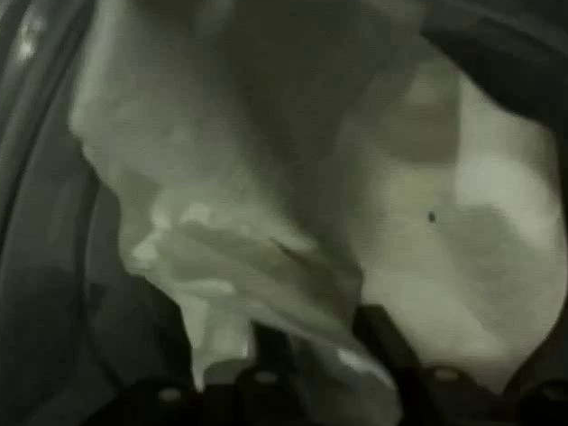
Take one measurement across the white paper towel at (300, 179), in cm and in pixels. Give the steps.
Real size ≈ 8.7 cm
Edges: (178, 305), (431, 45)
Size in pixels = sqrt((431 - 178)^2 + (305 - 45)^2) = 363 px
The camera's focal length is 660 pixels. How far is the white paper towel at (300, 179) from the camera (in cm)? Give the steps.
Distance from the camera = focal length * real size / size in pixels = 660 * 8.7 / 363 = 15.8 cm
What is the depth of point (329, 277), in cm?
15.9
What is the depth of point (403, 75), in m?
0.159
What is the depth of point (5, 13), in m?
0.175
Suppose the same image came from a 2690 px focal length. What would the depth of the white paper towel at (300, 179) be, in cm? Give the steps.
Distance from the camera = focal length * real size / size in pixels = 2690 * 8.7 / 363 = 64.5 cm
